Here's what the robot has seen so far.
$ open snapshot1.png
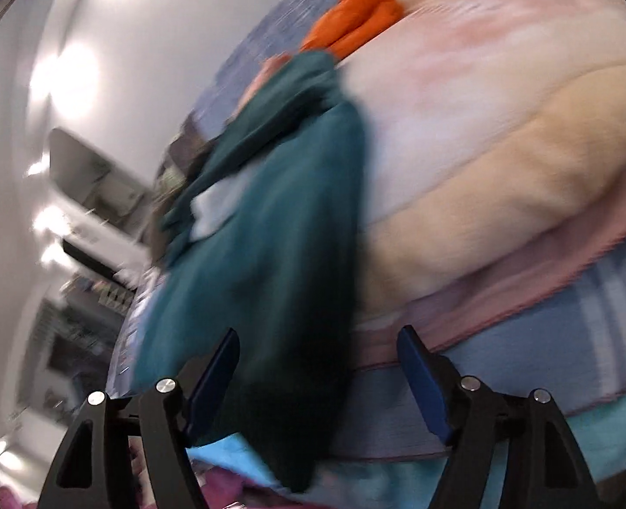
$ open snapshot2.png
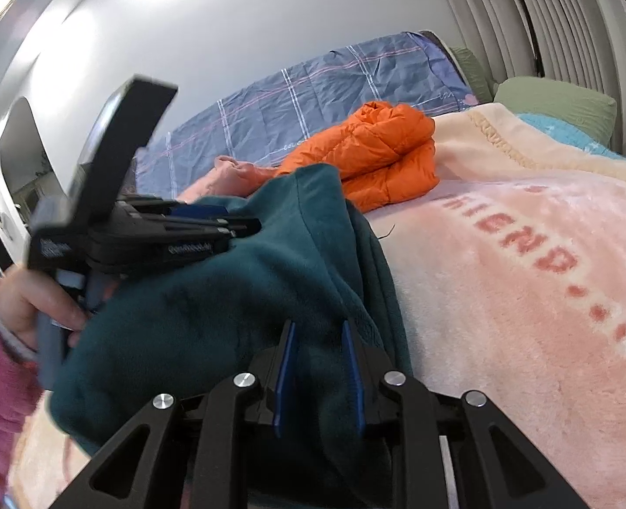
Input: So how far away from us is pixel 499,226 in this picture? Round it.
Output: 18 centimetres
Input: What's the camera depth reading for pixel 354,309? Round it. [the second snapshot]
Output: 13 centimetres
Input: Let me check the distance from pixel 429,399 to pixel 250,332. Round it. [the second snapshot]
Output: 8 centimetres
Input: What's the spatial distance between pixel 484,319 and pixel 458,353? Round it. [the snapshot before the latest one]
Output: 2 centimetres
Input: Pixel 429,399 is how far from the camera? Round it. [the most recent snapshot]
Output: 7 centimetres
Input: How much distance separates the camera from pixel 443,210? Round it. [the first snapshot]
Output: 11 centimetres
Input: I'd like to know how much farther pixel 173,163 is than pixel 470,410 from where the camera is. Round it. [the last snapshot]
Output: 100 centimetres
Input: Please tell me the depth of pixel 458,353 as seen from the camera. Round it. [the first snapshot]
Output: 9 centimetres
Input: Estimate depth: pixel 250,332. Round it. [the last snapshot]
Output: 12 centimetres
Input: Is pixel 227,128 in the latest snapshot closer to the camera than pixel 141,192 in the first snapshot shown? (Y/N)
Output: Y
